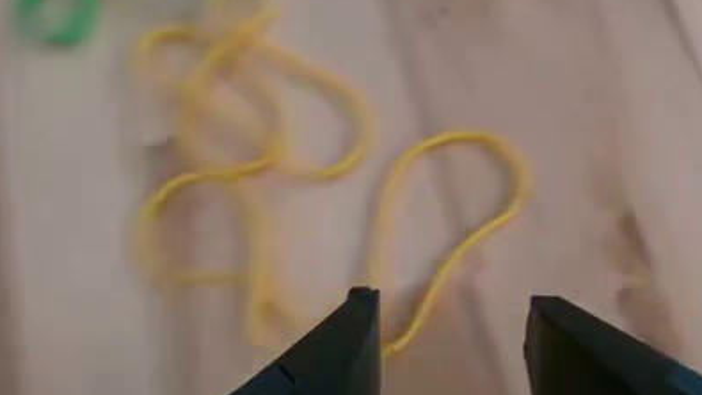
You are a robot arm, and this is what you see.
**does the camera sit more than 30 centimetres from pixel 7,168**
no

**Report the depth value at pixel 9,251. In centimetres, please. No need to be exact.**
18

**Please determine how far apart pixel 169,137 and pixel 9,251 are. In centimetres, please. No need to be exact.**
6

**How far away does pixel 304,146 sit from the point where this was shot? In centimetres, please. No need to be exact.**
17

